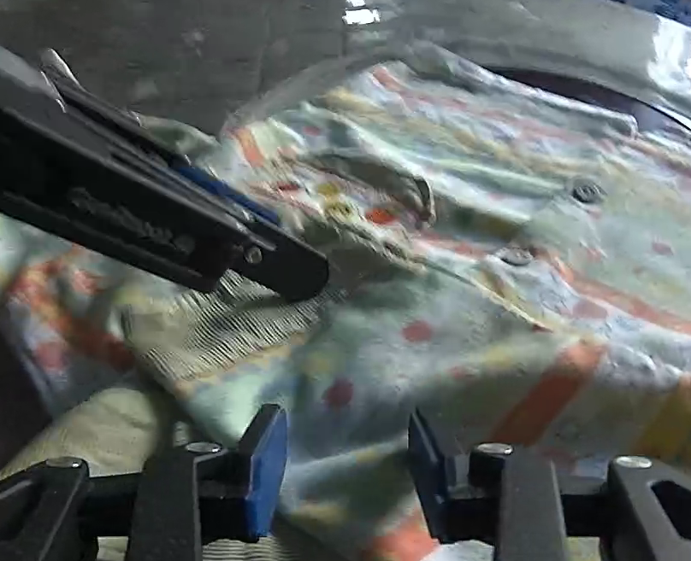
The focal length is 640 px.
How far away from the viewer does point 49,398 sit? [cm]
18.7 centimetres.
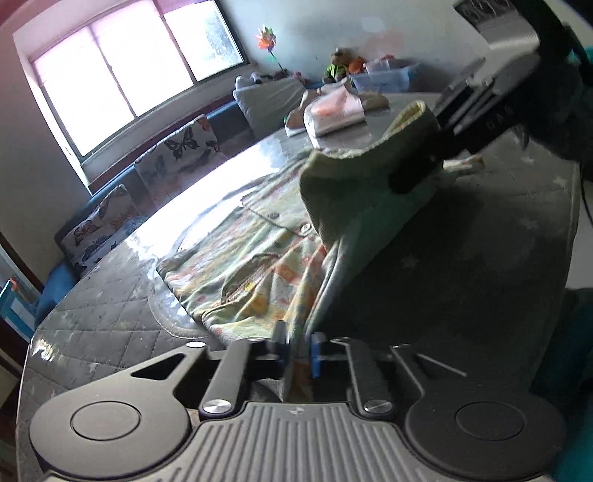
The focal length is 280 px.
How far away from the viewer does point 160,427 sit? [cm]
4.6 centimetres.
